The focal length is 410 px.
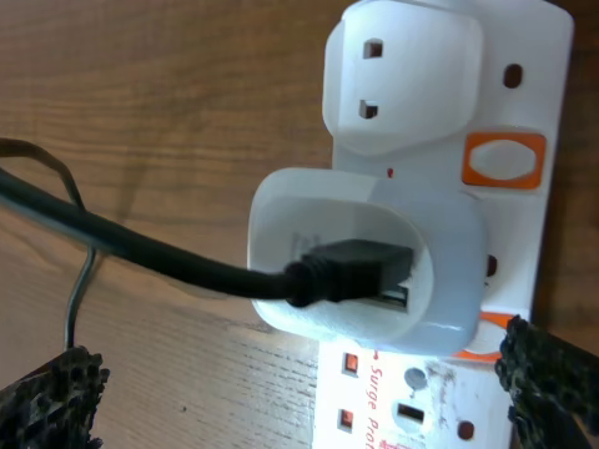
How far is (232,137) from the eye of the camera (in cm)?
19.1

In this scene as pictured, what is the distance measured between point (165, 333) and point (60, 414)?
0.153m

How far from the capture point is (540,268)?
0.457 feet

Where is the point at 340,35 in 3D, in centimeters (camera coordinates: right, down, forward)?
(1.3, -6.2, 13.3)

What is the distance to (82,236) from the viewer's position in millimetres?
61

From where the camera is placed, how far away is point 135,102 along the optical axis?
21.7cm

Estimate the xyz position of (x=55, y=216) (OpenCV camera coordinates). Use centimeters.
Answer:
(-3.8, -0.1, 6.1)

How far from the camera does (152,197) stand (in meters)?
0.219

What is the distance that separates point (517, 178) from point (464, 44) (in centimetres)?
4.1

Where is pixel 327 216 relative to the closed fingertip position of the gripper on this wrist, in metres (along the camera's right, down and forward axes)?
(0.011, -0.037, 0.012)

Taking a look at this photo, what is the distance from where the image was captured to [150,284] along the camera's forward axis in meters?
0.227

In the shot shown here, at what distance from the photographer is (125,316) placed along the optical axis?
0.240 meters

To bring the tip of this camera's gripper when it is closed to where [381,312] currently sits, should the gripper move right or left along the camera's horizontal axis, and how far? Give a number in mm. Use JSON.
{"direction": "right", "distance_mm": 25}

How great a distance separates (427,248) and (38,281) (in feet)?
0.935

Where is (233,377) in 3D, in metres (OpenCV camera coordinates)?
(-0.034, 0.078, 0.206)

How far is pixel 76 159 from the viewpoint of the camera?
9.65 inches

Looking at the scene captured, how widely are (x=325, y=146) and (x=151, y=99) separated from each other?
104mm

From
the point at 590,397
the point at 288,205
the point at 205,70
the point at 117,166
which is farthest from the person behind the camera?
the point at 117,166

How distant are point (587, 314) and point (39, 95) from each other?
312 mm

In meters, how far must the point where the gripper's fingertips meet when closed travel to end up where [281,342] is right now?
0.098

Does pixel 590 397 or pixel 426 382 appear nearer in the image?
pixel 590 397

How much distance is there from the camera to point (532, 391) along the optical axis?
80 mm

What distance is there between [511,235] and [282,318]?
7.2cm

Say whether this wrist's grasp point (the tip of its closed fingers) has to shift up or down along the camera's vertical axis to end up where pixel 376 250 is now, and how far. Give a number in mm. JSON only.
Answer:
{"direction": "up", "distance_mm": 29}

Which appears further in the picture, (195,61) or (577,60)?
(195,61)

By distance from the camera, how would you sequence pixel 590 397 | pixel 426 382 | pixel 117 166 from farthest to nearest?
pixel 117 166
pixel 426 382
pixel 590 397

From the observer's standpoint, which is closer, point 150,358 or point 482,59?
point 482,59
